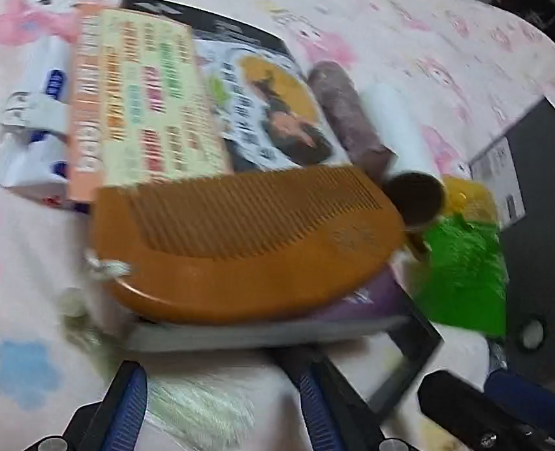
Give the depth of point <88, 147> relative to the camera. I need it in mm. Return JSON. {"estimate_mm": 114}
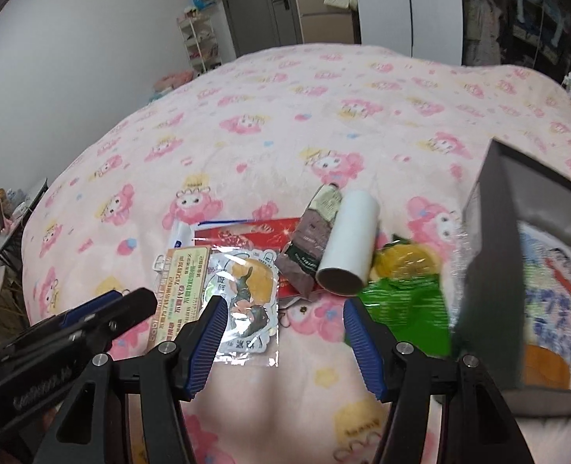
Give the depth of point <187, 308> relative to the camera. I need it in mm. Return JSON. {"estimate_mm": 189}
